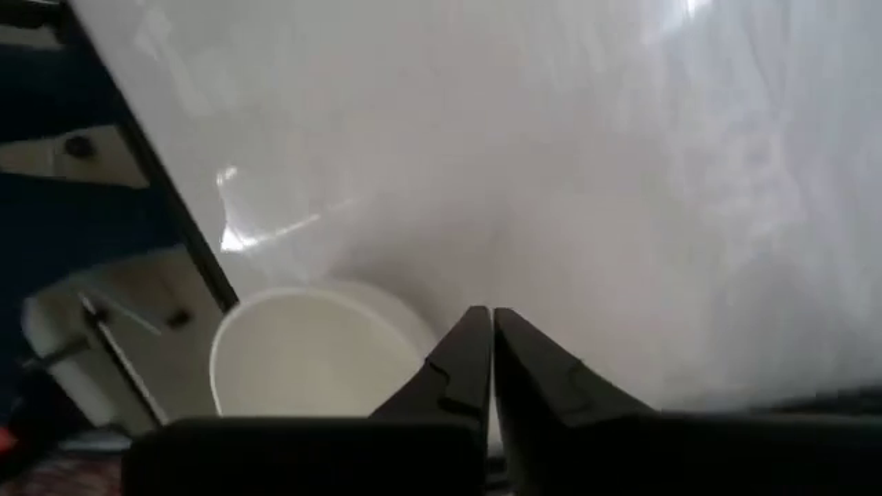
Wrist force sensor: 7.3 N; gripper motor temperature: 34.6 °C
Seen from my wrist camera, is the cream bowl near (310, 350) above or below my line, and how far? Tell me briefly.
114 mm down in the wrist view.

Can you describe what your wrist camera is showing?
A blurry view of a glossy whitish tabletop with a cream bowl near its edge, partly hidden behind your dark gripper.

Give me the side offset to the cream bowl near (310, 350), measured from the fingertips. Tell me briefly.
103 mm left, roughly.

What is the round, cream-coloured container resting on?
It is resting on a shiny, pale table surface.

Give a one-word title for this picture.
Tabletop

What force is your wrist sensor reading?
7.3 N

